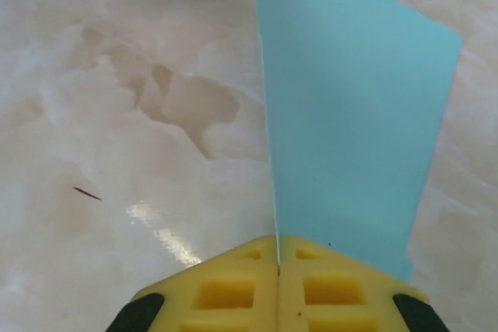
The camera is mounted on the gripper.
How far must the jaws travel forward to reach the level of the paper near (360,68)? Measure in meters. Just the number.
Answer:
0.076
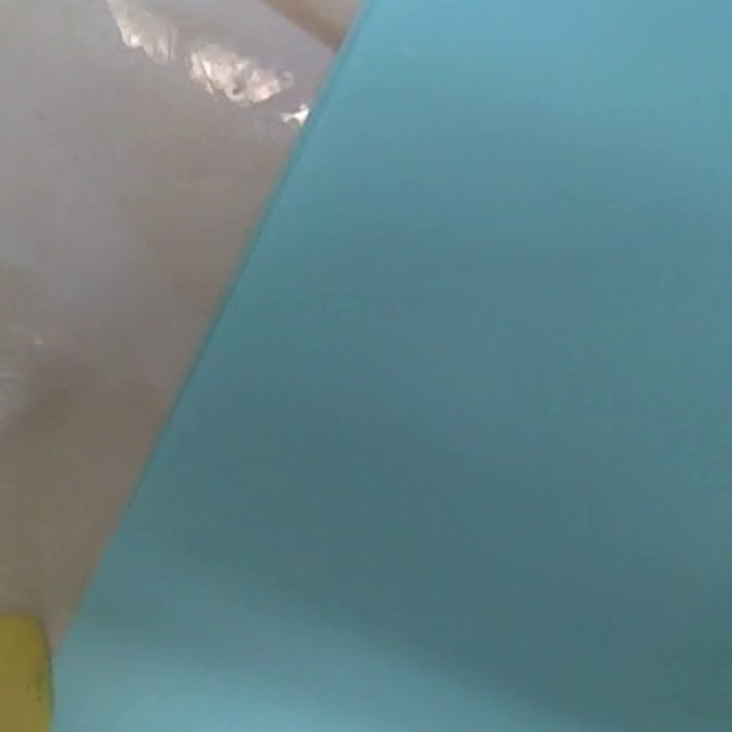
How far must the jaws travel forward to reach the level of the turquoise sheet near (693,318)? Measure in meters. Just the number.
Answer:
0.010
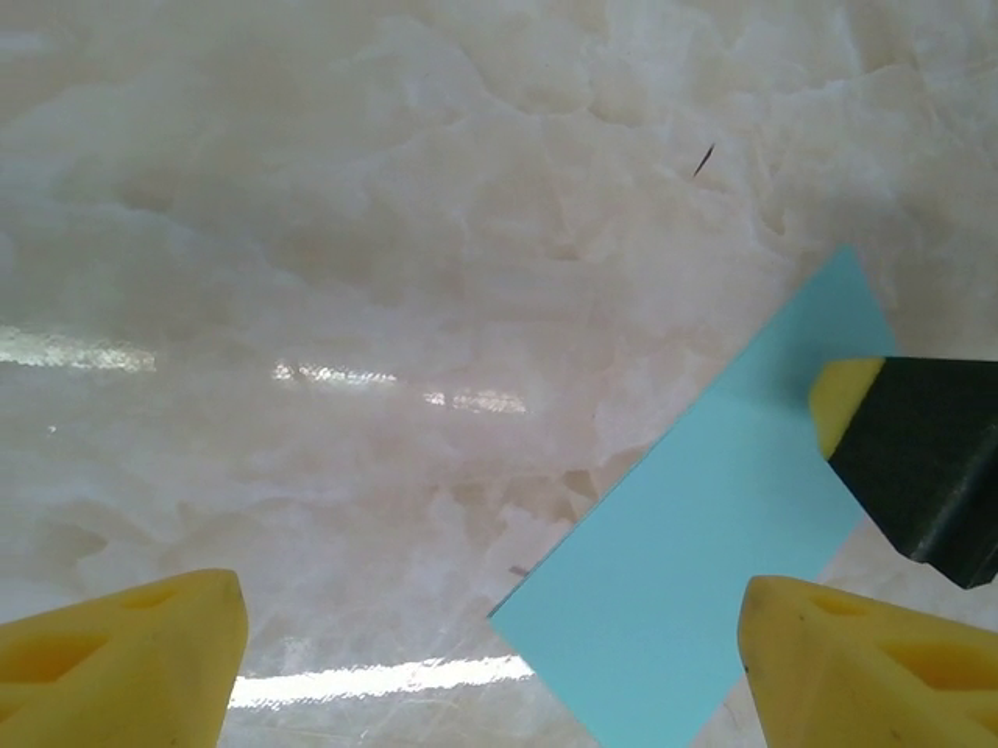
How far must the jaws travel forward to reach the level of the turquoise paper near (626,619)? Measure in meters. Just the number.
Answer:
0.079
